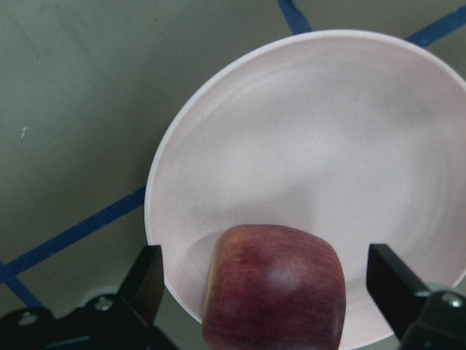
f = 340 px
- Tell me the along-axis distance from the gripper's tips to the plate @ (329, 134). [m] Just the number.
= 0.050
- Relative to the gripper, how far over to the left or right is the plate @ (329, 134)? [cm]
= 4.0 right
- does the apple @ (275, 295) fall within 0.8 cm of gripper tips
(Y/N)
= N
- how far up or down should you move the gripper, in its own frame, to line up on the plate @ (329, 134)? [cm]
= 5.2 up
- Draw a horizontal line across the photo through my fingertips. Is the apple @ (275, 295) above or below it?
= below
